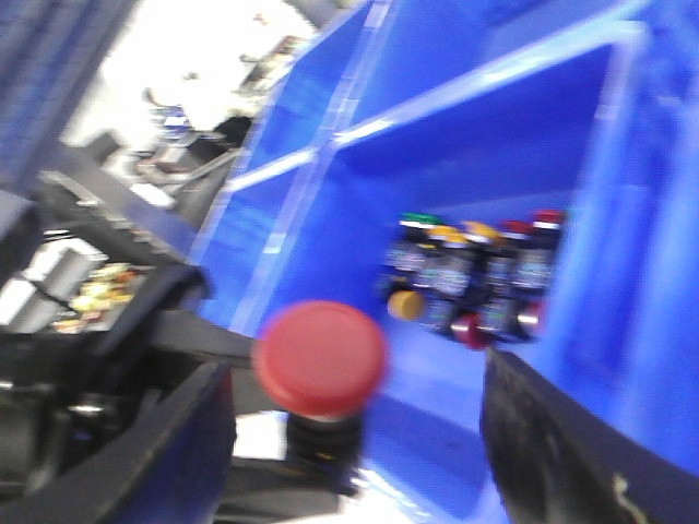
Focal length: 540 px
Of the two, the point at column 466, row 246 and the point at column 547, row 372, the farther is the point at column 466, row 246.
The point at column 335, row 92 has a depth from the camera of 115.0cm.
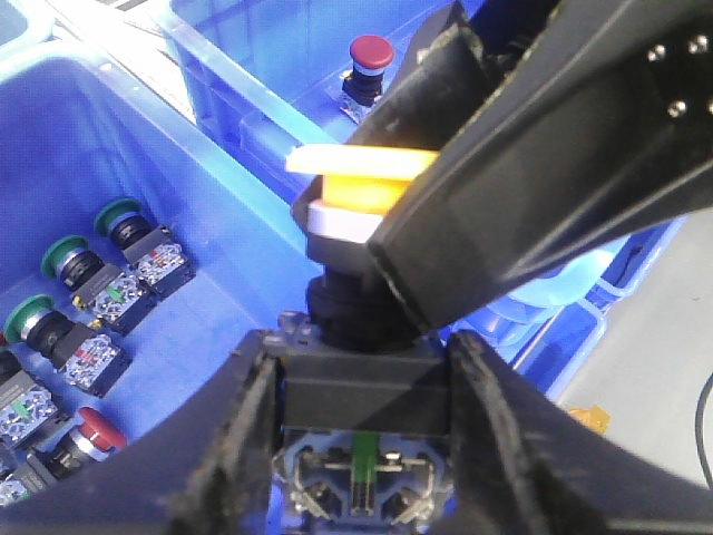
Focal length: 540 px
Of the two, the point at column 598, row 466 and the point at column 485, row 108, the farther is the point at column 485, row 108.
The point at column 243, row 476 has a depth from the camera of 8.4cm.
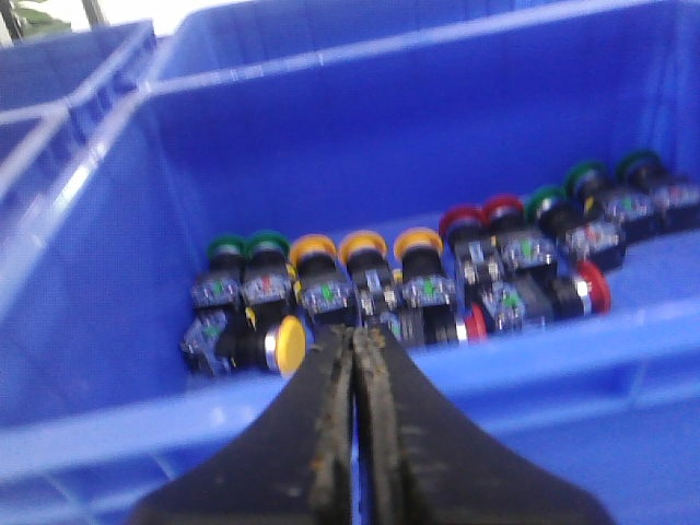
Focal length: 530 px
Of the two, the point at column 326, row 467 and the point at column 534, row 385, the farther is the point at column 534, row 385.
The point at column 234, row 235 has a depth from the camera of 46.8cm.
